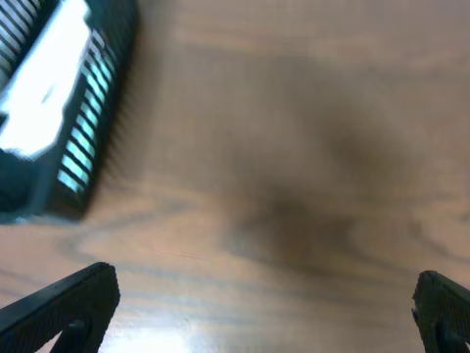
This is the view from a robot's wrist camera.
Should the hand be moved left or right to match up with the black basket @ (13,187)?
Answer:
Left.
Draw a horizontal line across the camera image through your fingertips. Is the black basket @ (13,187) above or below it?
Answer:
Above.
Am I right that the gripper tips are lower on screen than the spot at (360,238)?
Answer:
Yes.
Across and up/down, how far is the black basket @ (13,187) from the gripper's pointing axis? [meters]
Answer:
Left by 0.225m, down by 0.056m.
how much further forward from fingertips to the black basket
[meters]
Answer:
About 0.177m.
